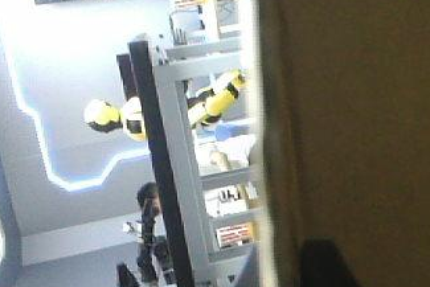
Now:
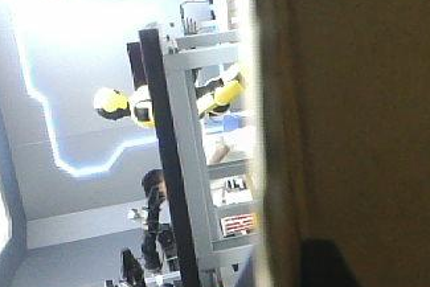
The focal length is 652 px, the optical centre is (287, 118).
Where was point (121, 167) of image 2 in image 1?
[114, 180]
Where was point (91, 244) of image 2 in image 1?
[87, 257]
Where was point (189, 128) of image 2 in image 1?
[181, 140]
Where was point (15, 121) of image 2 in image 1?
[6, 136]
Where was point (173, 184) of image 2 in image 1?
[167, 196]
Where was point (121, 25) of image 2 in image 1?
[110, 37]
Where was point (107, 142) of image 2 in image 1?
[100, 155]
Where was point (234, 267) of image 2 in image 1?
[230, 279]
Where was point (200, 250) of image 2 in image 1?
[196, 262]
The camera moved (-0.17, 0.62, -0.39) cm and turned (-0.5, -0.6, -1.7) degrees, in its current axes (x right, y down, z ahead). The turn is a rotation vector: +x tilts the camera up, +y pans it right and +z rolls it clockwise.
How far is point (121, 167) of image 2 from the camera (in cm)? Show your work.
Same point in image 1: (114, 180)
Lens distortion: small
Corrected for the turn = (114, 180) rotated by (0.5, 0.6, 1.7) degrees = (120, 169)
Parallax in y = 169 - 167 = 2 px, too small to triangulate
Estimated depth ≈ 471.7 cm
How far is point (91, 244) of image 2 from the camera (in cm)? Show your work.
Same point in image 1: (87, 257)
Lens distortion: small
Corrected for the turn = (87, 257) rotated by (0.5, 0.6, 1.7) degrees = (91, 245)
Parallax in y = 245 - 244 = 1 px, too small to triangulate
Estimated depth ≈ 452.4 cm
